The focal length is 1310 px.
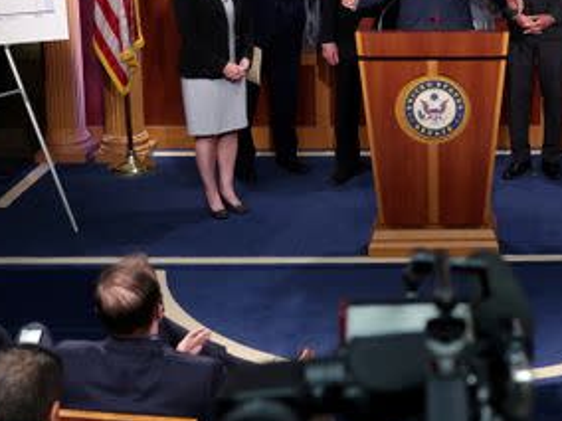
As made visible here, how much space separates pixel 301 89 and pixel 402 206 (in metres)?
2.62

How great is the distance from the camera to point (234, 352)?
556 centimetres

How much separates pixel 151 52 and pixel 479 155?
3.32 m

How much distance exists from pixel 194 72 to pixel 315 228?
1063 millimetres

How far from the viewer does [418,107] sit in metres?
6.19

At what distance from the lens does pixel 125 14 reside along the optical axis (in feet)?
26.8

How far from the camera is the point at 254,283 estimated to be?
6388mm

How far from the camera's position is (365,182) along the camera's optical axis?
8060mm

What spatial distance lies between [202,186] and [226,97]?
106 cm

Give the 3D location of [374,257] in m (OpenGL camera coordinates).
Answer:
(0.47, -0.24, -6.55)

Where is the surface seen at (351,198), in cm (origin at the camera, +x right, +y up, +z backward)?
(41, 7, -771)

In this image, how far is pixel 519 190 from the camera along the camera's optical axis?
25.5 ft

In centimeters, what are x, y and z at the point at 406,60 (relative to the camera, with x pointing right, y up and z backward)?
(59, 70, -610)

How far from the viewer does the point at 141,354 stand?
3.66m

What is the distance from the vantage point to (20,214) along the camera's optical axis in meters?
7.68

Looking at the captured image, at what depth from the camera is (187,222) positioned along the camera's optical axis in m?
7.41
